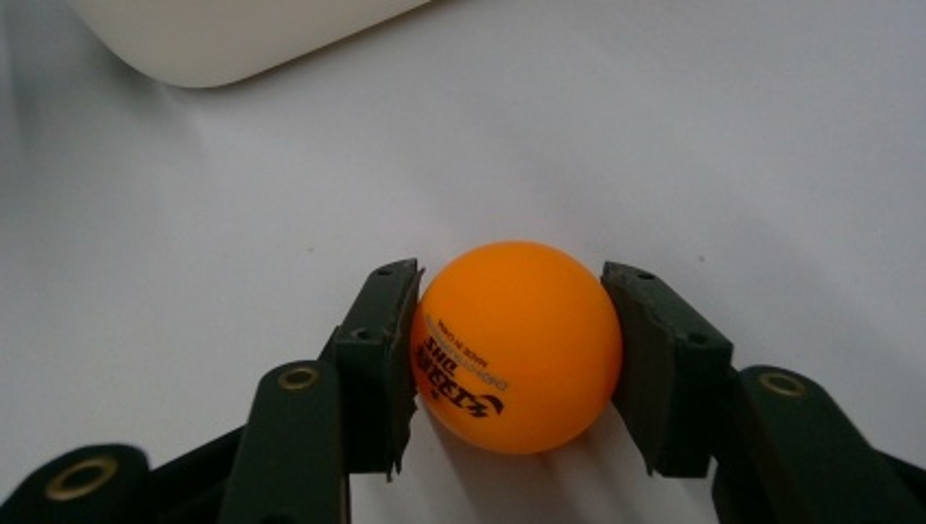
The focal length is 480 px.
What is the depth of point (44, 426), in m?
0.116
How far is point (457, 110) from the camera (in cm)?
15.6
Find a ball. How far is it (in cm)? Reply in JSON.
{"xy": [516, 326], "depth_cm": 6.4}
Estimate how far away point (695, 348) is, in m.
0.063
